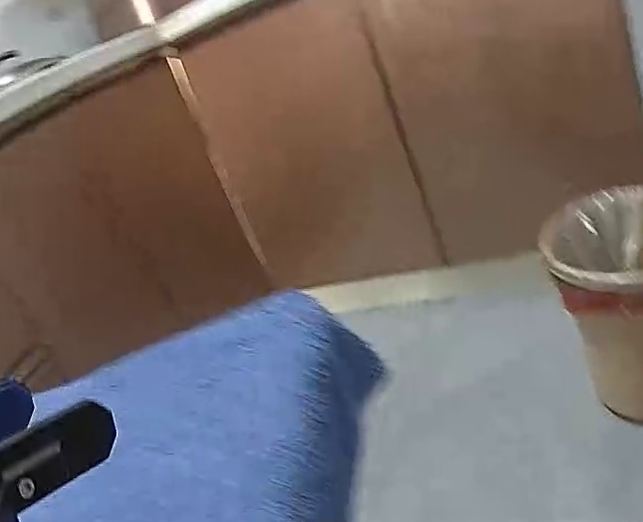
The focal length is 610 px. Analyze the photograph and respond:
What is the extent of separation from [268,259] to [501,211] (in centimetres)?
57.4

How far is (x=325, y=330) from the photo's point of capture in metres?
0.448

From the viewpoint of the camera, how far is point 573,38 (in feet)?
3.114

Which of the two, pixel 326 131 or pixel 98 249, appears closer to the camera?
pixel 98 249

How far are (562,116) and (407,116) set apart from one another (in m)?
0.291

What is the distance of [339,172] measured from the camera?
4.191ft

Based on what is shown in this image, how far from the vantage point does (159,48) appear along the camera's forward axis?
126.8 cm

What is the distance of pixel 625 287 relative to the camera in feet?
2.187

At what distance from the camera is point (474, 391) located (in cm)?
103.6

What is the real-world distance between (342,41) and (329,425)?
91.9 centimetres

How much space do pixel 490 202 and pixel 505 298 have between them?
219mm

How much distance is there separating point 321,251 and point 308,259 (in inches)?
1.83

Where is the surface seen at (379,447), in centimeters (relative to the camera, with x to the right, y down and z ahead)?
(9.5, 31.7, 101.3)

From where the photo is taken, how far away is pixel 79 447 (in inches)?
6.59

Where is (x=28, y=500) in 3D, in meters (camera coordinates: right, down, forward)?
(-0.084, 0.058, 0.145)

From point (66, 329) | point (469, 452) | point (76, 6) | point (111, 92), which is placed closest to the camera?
point (469, 452)

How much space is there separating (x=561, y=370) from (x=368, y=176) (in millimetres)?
551

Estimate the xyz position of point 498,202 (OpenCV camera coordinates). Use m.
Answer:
(0.339, -0.119, 1.168)

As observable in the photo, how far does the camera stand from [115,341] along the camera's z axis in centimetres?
108.8

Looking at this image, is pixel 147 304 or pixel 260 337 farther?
pixel 147 304

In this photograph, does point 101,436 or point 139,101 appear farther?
point 139,101

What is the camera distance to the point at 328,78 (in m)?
1.182

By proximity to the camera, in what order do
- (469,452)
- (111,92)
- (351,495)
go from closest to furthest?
(351,495) → (469,452) → (111,92)
